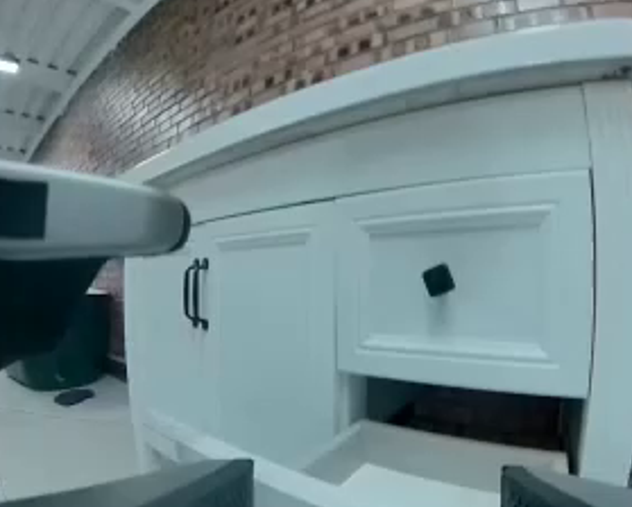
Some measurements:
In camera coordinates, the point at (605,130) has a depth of 0.244 metres.
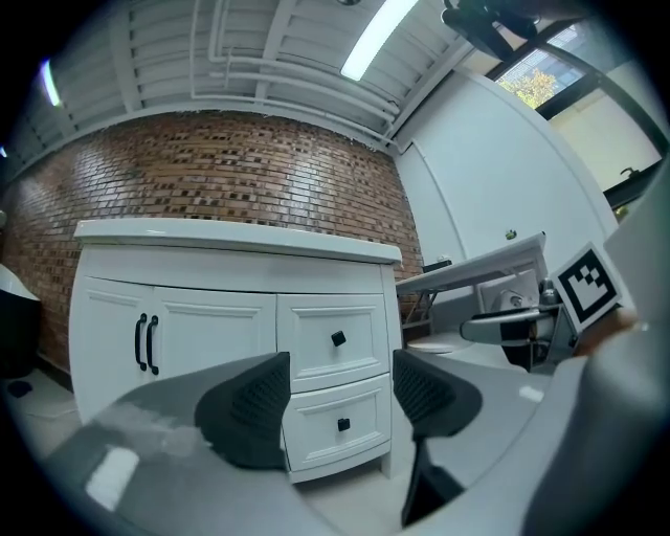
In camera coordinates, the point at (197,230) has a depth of 0.263 metres.
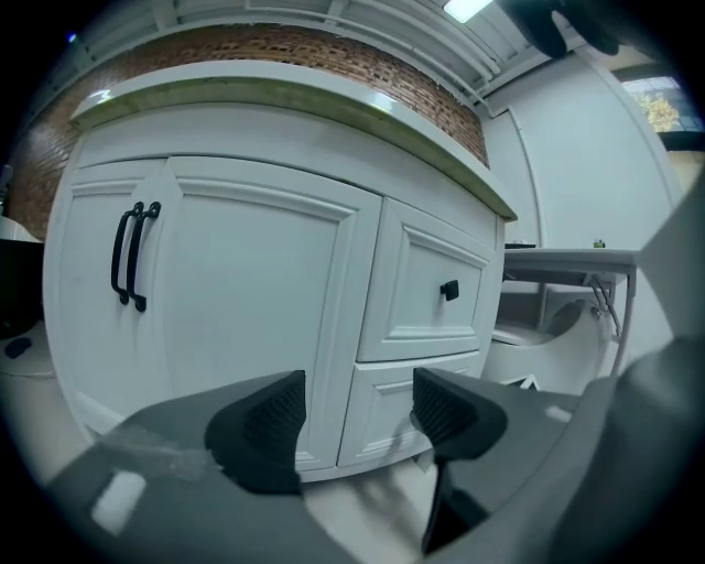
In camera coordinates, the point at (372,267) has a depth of 0.202 metres.
